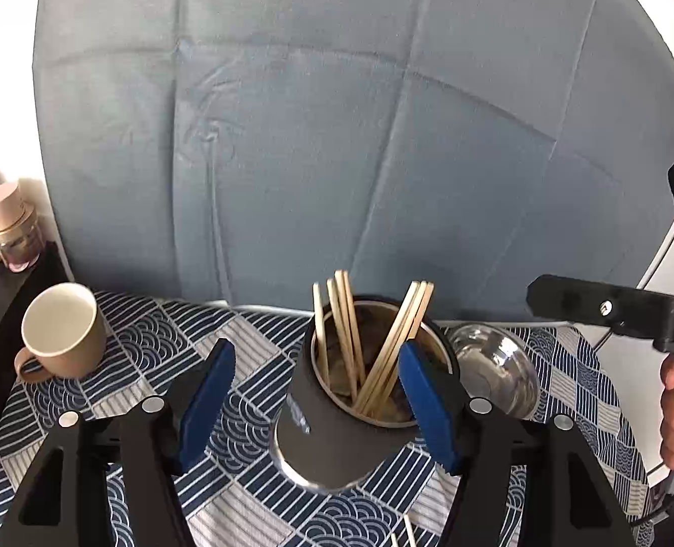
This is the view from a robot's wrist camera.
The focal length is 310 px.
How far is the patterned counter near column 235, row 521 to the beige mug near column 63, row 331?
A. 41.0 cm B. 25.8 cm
B
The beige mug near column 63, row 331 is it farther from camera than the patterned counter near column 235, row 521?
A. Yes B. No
A
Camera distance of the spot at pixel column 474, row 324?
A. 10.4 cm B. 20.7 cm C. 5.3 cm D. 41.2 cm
D
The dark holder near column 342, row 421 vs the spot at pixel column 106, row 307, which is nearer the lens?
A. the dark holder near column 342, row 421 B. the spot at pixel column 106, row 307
A
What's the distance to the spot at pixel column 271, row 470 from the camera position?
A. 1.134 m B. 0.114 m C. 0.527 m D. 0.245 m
D
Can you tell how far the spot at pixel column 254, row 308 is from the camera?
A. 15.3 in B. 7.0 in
A
